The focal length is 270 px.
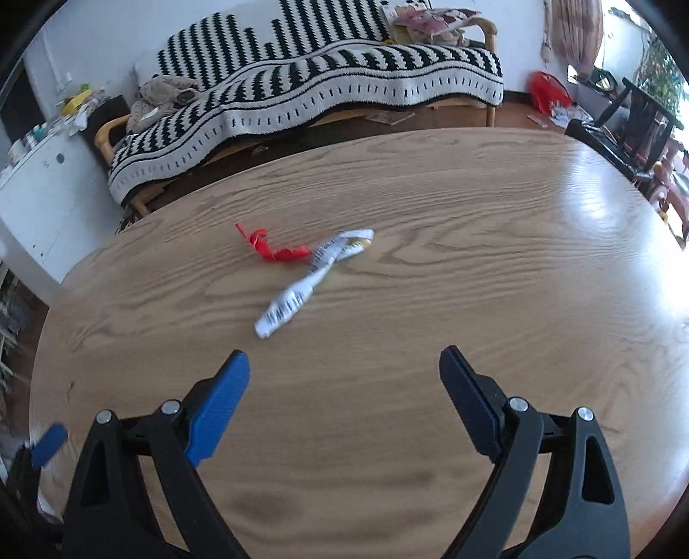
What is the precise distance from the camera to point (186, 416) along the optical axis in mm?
65

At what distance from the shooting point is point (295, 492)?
12.2 cm

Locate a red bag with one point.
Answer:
[549,90]

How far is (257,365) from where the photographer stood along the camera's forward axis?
6.85 inches

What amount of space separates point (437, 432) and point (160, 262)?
0.326 meters

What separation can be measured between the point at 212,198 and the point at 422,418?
341 mm

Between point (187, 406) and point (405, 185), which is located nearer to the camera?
point (187, 406)

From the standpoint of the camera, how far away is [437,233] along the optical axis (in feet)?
0.690

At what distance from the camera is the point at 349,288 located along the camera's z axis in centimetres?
19.6

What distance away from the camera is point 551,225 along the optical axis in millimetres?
194

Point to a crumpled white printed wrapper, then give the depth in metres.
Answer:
(312, 280), 0.191 metres

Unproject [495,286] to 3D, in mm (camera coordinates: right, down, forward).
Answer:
(112, 3, 175)

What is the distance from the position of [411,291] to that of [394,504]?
5.69 inches

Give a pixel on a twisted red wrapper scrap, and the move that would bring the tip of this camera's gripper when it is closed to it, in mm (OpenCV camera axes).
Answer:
(271, 252), offset (-65, -62, 89)

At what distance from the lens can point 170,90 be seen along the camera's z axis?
797 mm

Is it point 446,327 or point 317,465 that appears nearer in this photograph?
point 317,465

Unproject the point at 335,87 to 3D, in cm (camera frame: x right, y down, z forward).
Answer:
(-3.5, -62.8, 68.5)

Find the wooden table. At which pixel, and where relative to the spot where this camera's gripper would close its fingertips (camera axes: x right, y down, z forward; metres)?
[474,241], offset (0.106, -0.071, 0.071)

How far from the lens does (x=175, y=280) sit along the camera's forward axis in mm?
238

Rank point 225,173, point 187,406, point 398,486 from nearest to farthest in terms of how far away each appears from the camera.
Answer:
1. point 187,406
2. point 398,486
3. point 225,173

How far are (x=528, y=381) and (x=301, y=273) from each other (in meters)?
0.188
